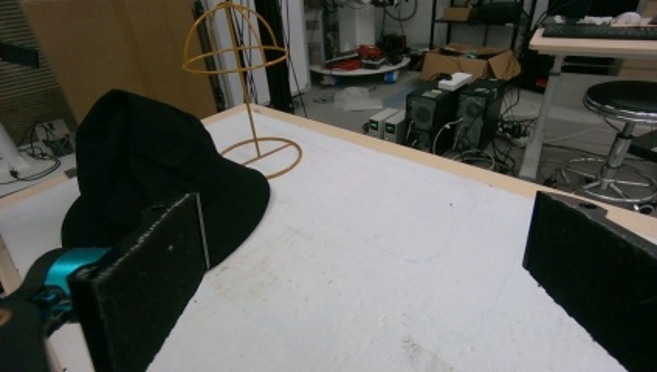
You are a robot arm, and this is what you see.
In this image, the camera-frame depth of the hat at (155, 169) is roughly 0.4 meters.
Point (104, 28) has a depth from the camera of 1.6 meters.
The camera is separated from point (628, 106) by 1.1 meters.
